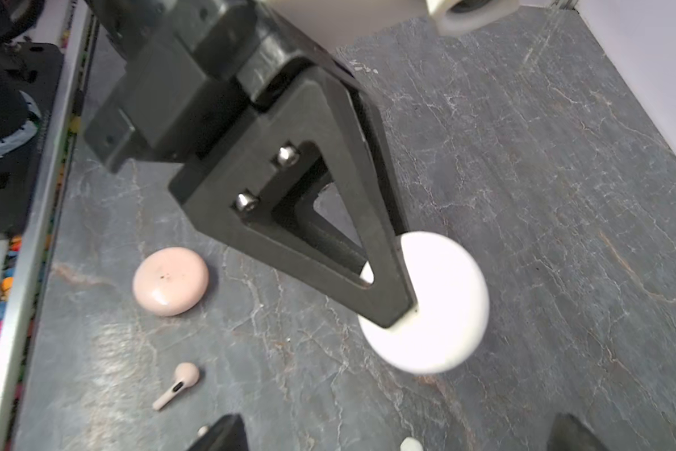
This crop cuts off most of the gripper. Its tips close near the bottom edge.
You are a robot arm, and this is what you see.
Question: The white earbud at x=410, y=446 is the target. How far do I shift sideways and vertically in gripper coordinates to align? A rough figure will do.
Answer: right by 0.01 metres and down by 0.17 metres

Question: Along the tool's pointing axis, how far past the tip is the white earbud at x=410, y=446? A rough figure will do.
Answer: around 0.12 metres

